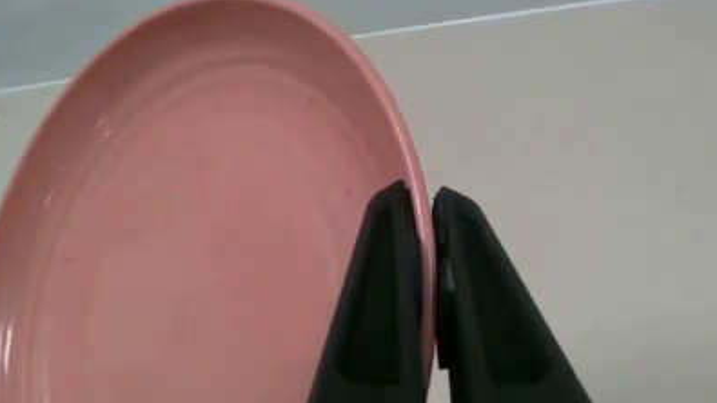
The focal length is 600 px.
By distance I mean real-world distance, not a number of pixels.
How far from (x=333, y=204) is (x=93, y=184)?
0.292 ft

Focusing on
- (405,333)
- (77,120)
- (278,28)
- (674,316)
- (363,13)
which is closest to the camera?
(405,333)

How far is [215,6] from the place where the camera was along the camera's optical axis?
0.156 metres

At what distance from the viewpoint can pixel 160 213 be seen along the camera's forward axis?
0.175m

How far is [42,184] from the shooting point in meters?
0.187

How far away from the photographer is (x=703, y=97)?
44.3 centimetres

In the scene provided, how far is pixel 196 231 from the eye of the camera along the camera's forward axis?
0.550 feet

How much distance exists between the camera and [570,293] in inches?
13.94

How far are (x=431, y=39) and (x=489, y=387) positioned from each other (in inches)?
25.43

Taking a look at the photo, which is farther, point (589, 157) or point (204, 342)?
point (589, 157)

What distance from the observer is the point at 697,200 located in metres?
0.370

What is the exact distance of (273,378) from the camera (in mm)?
144

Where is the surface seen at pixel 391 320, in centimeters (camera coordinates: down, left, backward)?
(1.8, -0.5, -8.8)

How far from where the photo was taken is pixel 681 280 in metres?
0.332

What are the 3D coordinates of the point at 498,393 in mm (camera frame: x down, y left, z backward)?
(25, -18, -75)

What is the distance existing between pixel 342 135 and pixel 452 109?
0.431 m

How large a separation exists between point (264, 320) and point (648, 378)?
0.235m

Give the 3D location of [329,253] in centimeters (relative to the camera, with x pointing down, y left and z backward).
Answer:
(1.2, 0.7, -14.1)

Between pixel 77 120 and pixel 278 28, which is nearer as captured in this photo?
pixel 278 28

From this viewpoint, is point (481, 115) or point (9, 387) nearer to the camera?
point (9, 387)

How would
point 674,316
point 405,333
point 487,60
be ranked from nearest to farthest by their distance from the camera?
point 405,333
point 674,316
point 487,60

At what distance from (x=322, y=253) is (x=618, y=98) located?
1.354 ft

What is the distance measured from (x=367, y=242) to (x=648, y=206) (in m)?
0.340
